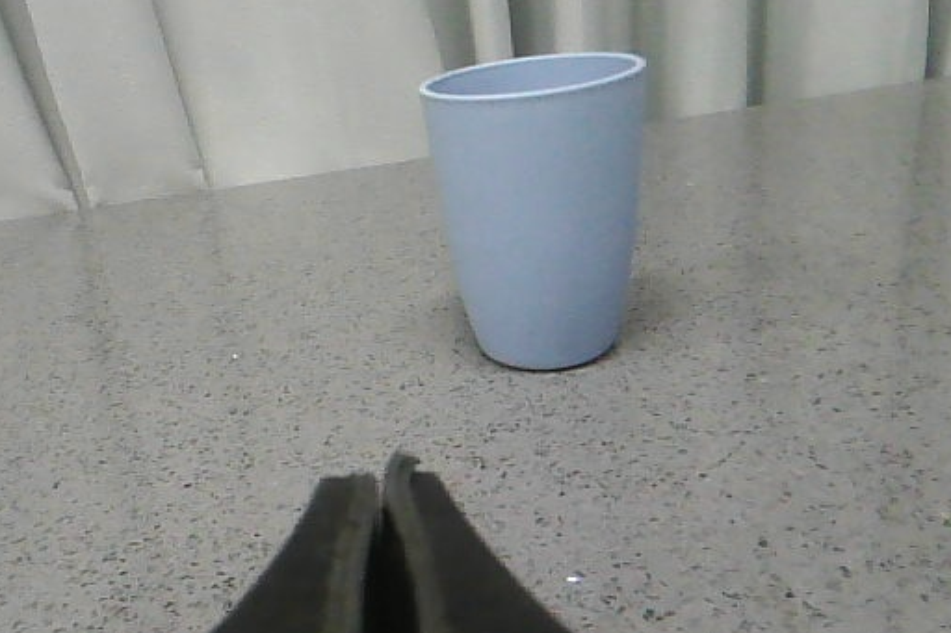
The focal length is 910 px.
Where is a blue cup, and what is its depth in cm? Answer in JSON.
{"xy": [534, 136], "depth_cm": 29.2}
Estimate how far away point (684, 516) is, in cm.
25.1
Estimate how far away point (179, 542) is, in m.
0.271
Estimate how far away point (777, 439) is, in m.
0.279
